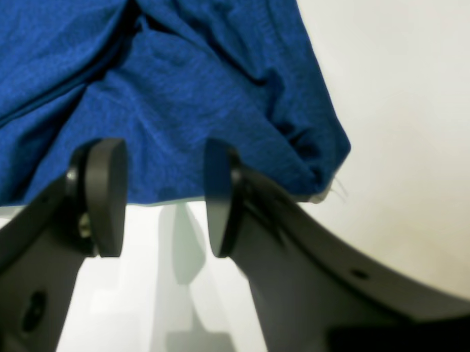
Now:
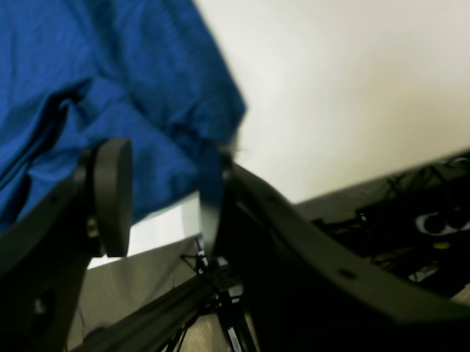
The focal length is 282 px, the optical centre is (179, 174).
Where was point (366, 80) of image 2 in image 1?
out of view
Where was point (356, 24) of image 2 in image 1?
out of view
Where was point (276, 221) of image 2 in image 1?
on the gripper
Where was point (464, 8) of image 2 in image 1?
out of view
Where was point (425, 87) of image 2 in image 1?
out of view
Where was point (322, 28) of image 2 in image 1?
out of view
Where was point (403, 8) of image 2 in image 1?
out of view
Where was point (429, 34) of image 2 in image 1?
out of view
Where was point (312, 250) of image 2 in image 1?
on the gripper
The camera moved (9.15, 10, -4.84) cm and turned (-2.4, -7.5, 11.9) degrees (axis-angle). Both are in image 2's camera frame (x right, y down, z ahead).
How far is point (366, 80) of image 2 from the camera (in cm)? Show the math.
Same point in image 1: out of view, so can't triangulate
Depth by eye ≈ 11.9 cm
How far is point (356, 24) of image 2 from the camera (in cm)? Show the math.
Same point in image 1: out of view, so can't triangulate
Depth by eye ≈ 12.1 cm
